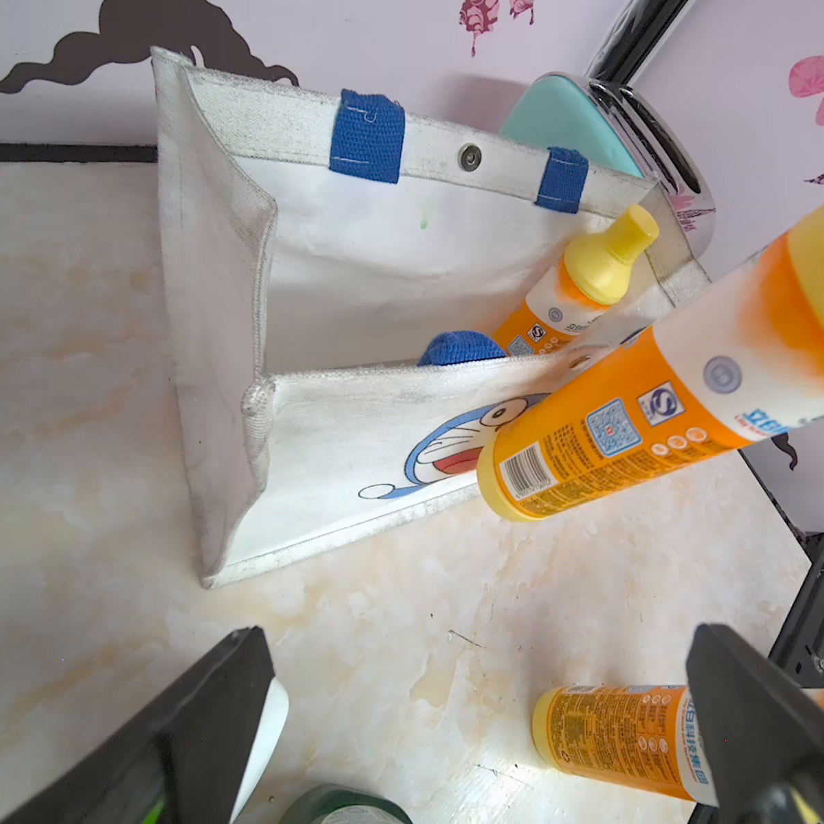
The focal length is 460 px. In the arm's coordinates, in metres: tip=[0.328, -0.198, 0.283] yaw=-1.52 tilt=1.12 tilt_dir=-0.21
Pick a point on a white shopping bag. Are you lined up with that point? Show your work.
White shopping bag: pixel (362, 227)
Going straight down, the gripper lands at: (282, 701)
Offset right in the picture ≈ -0.027 m (measured parallel to the ground, though from here the point appears right of the landing spot)
Offset up in the picture ≈ 0.211 m
Picture right, in the arm's axes = (cos(yaw), sin(yaw)) = (cos(-1.52), sin(-1.52)) = (0.051, -0.999)
Picture up, in the arm's axes = (-sin(yaw), cos(yaw)) = (0.999, 0.051)
Move = offset right × picture right + offset up × picture up = -0.027 × (0.051, -0.999) + 0.211 × (0.999, 0.051) = (0.209, 0.038) m
Target = tip + move = (0.328, -0.198) + (0.209, 0.038) = (0.537, -0.160) m
Length of the move = √(0.209² + 0.038²) = 0.212 m
Lined up (within 0.02 m)? 0.212 ≥ 0.02, so no
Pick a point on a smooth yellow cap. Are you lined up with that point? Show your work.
Smooth yellow cap: pixel (601, 255)
Going straight down, the gripper lands at: (282, 701)
Offset right in the picture ≈ 0.129 m
Offset up in the picture ≈ 0.243 m
Picture right, in the arm's axes = (cos(yaw), sin(yaw)) = (cos(-1.52), sin(-1.52)) = (0.051, -0.999)
Picture up, in the arm's axes = (-sin(yaw), cos(yaw)) = (0.999, 0.051)
Move = offset right × picture right + offset up × picture up = 0.129 × (0.051, -0.999) + 0.243 × (0.999, 0.051) = (0.249, -0.116) m
Target = tip + move = (0.328, -0.198) + (0.249, -0.116) = (0.577, -0.314) m
Length of the move = √(0.249² + (-0.116)²) = 0.275 m
Lined up (within 0.02 m)? 0.275 ≥ 0.02, so no
